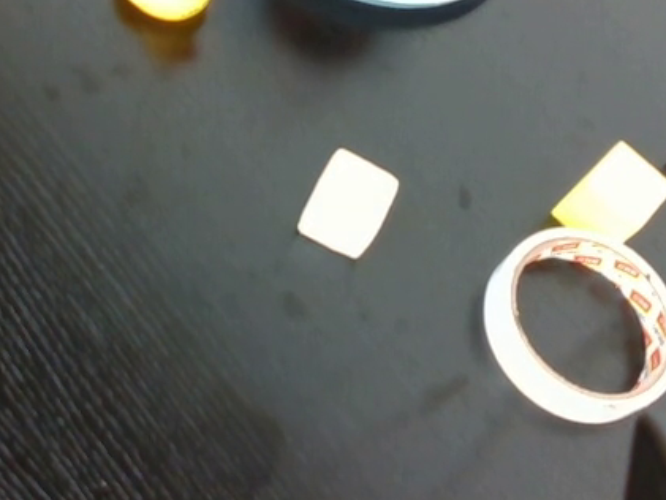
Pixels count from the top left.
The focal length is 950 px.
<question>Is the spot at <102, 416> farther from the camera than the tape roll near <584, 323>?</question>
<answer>no</answer>
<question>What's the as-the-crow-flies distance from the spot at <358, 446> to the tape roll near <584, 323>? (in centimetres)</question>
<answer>About 14.3 cm apart.</answer>
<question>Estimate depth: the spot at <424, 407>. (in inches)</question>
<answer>Depth: 17.6 in.</answer>
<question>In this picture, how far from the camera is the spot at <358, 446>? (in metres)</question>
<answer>Looks like 0.429 m.</answer>
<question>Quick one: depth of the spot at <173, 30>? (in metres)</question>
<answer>Approximately 0.501 m.</answer>
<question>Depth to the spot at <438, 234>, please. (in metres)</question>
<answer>It's 0.492 m away.</answer>
